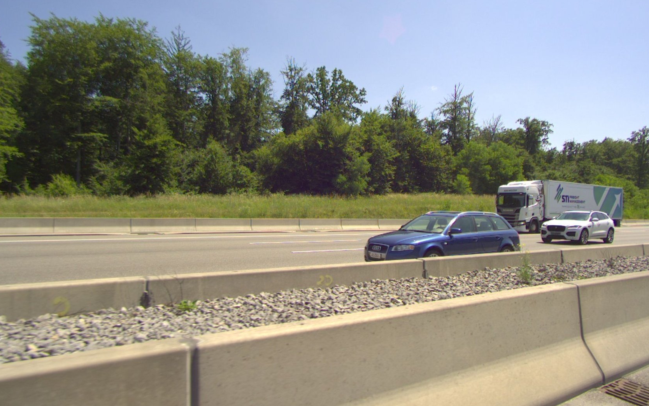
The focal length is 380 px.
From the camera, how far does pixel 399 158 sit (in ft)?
196

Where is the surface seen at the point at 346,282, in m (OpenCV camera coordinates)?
(0.26, 0.89, 4.48)

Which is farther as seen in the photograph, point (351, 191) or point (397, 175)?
point (397, 175)

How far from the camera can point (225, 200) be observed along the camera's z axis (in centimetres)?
3530

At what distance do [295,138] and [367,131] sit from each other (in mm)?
12083

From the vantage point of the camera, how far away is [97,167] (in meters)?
51.0

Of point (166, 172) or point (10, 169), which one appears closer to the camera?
point (166, 172)

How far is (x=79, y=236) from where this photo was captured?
17064mm

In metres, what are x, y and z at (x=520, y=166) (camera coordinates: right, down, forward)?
(39.74, -7.20, 79.13)

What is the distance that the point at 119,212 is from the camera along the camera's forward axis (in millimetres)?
25206

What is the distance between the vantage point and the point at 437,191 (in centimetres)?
5416

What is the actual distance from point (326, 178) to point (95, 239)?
38.0 m

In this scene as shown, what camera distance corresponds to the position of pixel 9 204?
25.5m

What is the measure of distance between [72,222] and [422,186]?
49.8 meters

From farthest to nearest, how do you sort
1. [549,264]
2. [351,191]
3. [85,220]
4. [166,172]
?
[351,191], [166,172], [85,220], [549,264]

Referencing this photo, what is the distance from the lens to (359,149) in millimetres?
53500

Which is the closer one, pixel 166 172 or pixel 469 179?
pixel 166 172

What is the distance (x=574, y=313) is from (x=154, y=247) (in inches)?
498

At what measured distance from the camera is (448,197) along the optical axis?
51.1 m

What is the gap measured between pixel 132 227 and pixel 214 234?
4992mm

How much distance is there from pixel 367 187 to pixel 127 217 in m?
34.5

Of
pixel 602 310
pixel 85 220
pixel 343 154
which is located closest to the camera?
pixel 602 310

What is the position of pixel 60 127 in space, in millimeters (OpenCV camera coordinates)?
(-36248, -10021, 51496)
